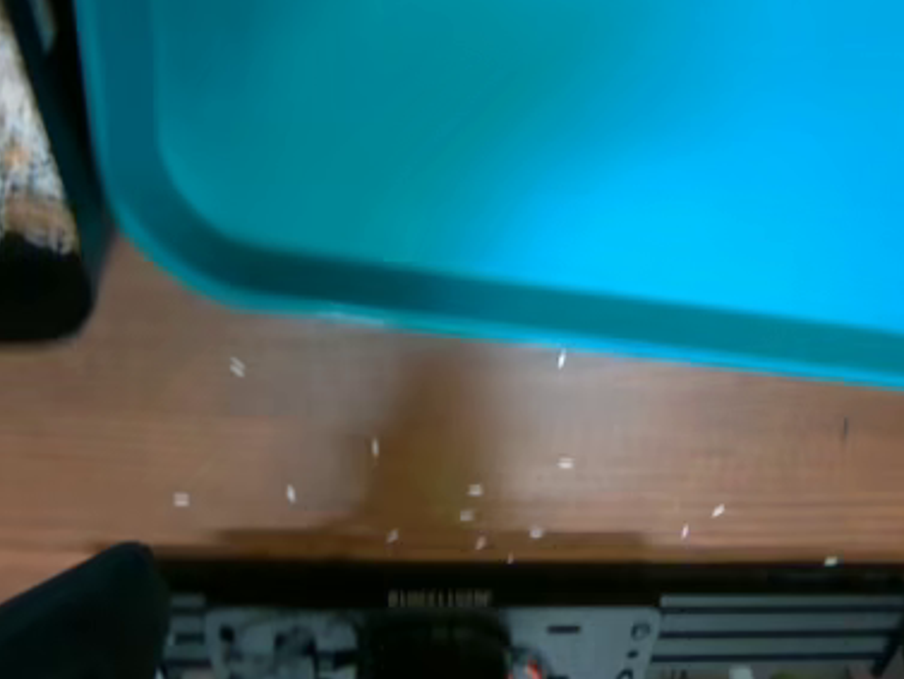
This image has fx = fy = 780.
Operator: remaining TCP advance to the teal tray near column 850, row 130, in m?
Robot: Roughly 0.177m ahead of the tips.
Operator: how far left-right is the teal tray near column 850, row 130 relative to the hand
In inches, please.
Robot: 3.9in right, more or less.
